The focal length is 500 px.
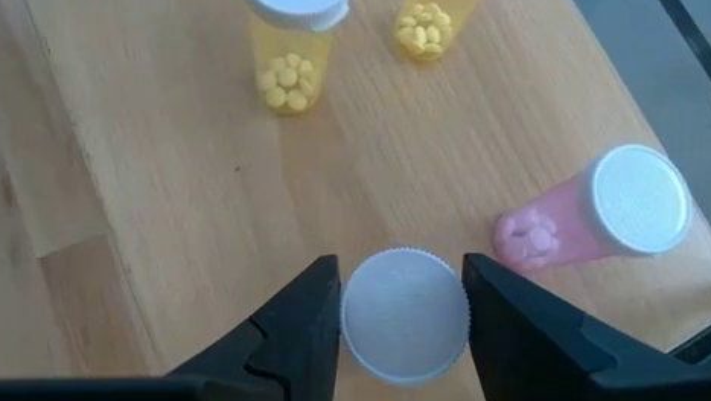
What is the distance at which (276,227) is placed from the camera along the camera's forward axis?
16.0 centimetres

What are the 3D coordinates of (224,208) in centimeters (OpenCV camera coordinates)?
(-4.2, 0.2, 15.9)

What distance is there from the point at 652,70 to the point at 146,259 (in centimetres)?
168.8

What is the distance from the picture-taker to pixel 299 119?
170mm

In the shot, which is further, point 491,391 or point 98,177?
point 98,177

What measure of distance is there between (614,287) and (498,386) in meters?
0.11

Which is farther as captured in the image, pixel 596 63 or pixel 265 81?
pixel 596 63

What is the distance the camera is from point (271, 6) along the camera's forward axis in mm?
111

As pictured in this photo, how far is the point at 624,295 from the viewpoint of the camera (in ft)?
0.57

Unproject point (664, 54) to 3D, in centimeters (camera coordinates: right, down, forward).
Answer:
(95.7, -45.3, 149.7)

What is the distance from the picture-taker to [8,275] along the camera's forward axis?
27.5 cm

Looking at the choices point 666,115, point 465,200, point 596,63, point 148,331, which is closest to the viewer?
point 148,331

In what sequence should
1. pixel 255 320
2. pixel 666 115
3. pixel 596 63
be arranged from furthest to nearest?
pixel 666 115
pixel 596 63
pixel 255 320

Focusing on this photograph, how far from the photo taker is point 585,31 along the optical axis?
199 mm

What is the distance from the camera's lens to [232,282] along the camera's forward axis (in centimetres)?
15.4

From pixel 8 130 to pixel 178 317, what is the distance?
0.738ft

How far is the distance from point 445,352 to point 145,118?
122 millimetres

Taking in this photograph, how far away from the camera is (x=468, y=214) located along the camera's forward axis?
172mm

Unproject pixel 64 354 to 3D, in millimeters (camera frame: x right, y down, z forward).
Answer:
(-159, 84, 271)

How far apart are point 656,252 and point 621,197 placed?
0.56 inches

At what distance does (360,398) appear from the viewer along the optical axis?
155 millimetres

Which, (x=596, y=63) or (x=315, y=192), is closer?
(x=315, y=192)

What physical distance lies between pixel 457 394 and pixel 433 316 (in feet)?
0.24
